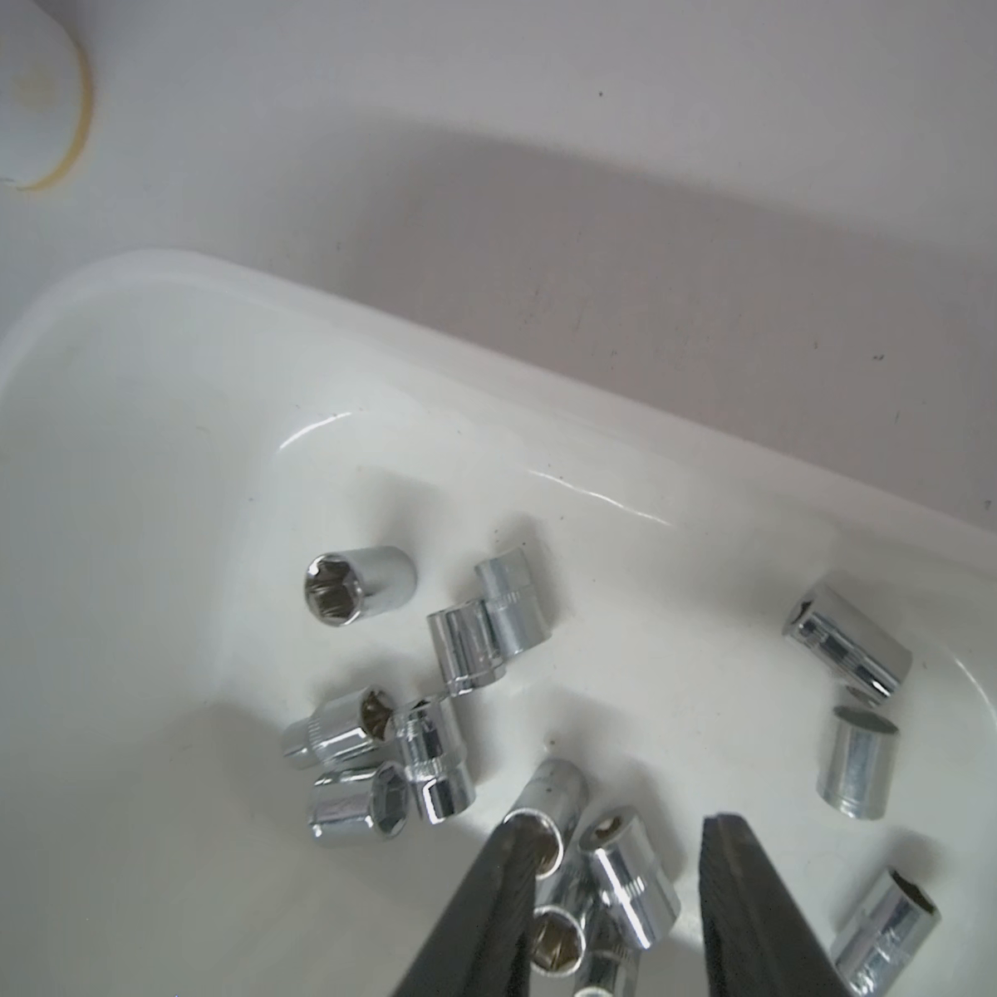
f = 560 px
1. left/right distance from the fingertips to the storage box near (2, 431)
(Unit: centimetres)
12.2 centimetres to the left.
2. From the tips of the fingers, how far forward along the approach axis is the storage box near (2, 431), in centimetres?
4.8 centimetres forward.
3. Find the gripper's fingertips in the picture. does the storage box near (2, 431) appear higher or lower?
The storage box near (2, 431) is higher in the picture.
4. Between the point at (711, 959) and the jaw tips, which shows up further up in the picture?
The jaw tips are further up in the picture.
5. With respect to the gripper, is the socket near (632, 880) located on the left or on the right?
Easy: right.
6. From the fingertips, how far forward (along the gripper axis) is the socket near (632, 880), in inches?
1.0 inches ahead.
